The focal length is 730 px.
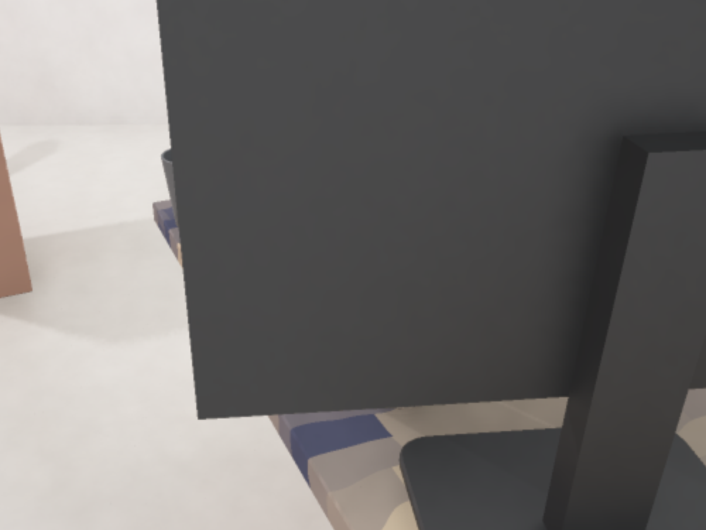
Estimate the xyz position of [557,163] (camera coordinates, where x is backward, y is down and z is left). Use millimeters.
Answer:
(-389, -52, -102)

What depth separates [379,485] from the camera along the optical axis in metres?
0.55

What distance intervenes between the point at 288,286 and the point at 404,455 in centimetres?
22.3

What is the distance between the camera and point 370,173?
37.4cm

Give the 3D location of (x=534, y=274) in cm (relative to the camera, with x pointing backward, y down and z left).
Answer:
(-42.0, 0.5, -9.8)

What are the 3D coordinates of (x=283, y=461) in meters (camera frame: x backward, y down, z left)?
(-1.412, 0.379, 0.136)

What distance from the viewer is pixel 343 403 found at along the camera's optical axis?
0.44 metres

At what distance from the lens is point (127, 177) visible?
2662 millimetres

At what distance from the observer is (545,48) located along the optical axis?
359 mm

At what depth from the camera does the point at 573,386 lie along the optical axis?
1.497ft

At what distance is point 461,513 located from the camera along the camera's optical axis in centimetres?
51.6

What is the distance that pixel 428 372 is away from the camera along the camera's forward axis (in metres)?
0.44

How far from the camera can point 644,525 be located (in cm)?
49.3
